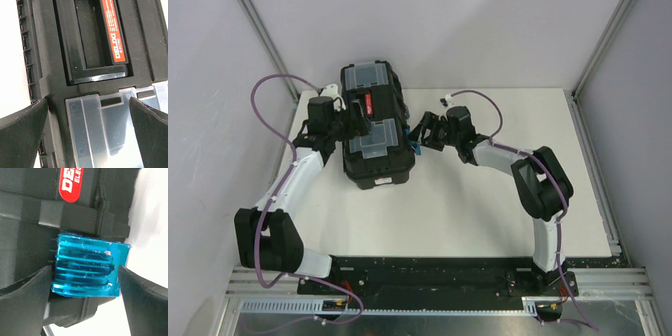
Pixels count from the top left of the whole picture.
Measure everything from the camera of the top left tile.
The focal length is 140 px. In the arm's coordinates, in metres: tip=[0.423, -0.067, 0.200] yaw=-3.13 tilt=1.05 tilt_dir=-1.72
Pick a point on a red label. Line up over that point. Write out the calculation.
Red label: at (115, 31)
Going straight down, the gripper lands at: (88, 101)
Gap right in the picture ~ 0.032 m
Gap up in the picture ~ 0.083 m
Picture right, in the arm's axes = (cos(yaw), sin(yaw)) = (cos(-3.13), sin(-3.13)) = (-1.000, -0.012)
Picture up, in the arm's axes = (-sin(yaw), cos(yaw)) = (0.012, -1.000)
Move = gap right * picture right + gap up * picture up = 0.032 * (-1.000, -0.012) + 0.083 * (0.012, -1.000) = (-0.031, -0.083) m
Goal = tip + move = (0.423, -0.067) + (-0.031, -0.083) = (0.392, -0.150) m
Distance to move = sqrt((-0.031)**2 + (-0.083)**2) = 0.089 m
Already lined up (within 0.02 m)? 0.089 >= 0.02, so no
